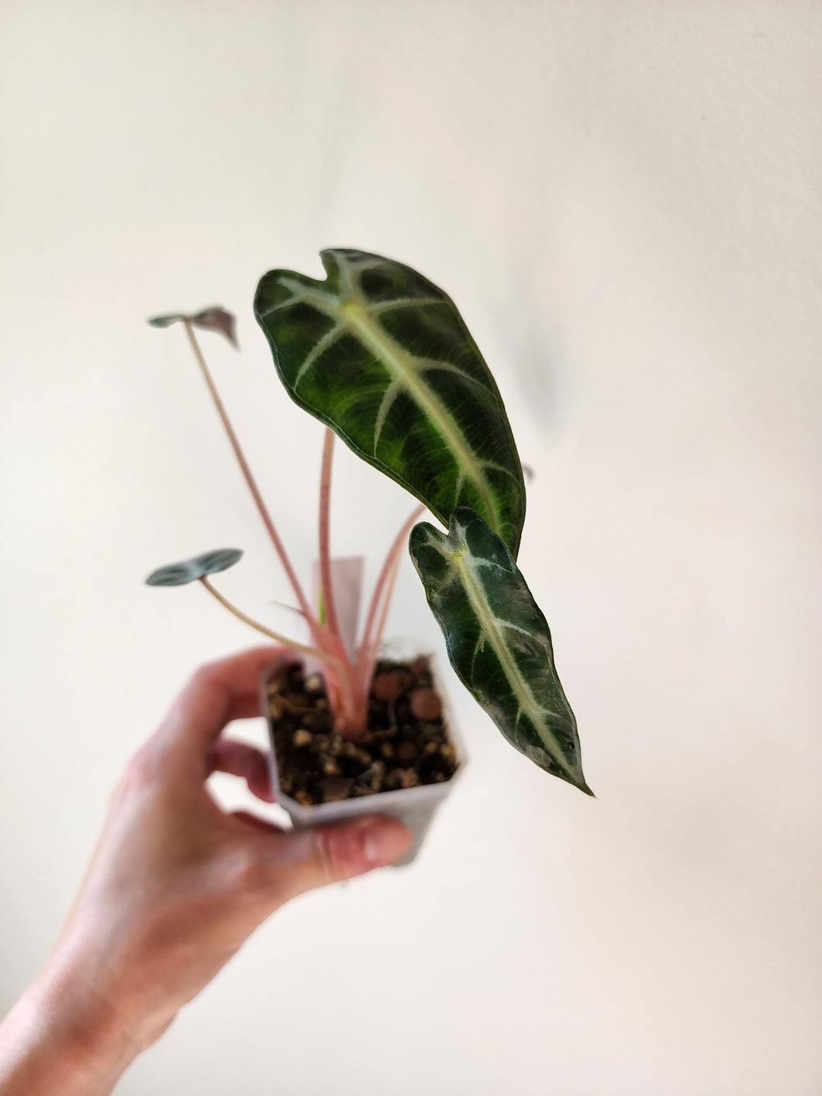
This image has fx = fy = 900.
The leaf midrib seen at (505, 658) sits 23 centimetres from the camera.
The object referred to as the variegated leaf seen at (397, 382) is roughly 10 centimetres long.
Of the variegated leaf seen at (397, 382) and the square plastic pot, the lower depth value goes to the variegated leaf.
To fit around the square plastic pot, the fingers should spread 7 centimetres.
